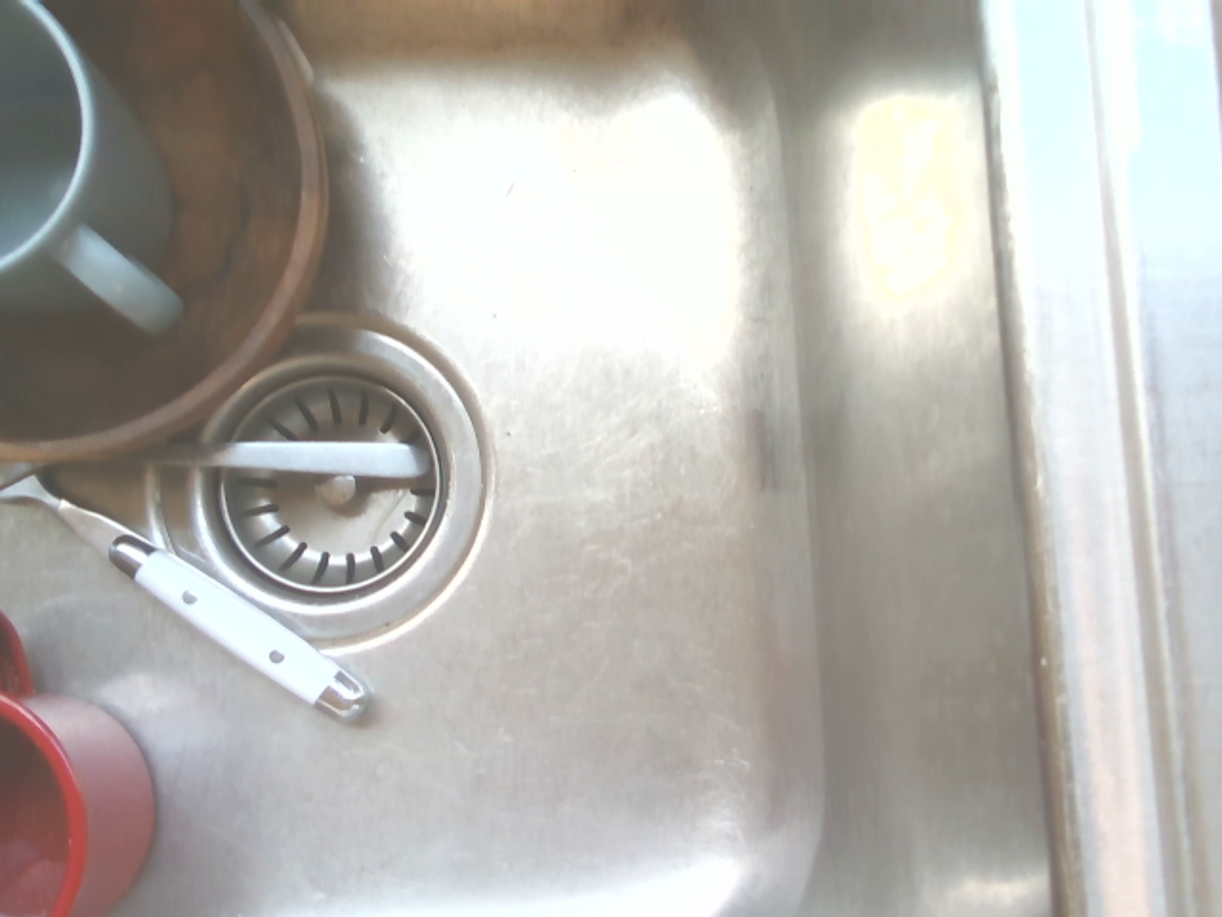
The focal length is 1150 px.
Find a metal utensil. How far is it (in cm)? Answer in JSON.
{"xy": [260, 640], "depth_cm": 38.8}
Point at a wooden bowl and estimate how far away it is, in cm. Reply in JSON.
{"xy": [205, 71], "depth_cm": 39.0}
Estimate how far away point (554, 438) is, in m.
0.398
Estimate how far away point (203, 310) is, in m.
0.393
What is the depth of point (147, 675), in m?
0.394
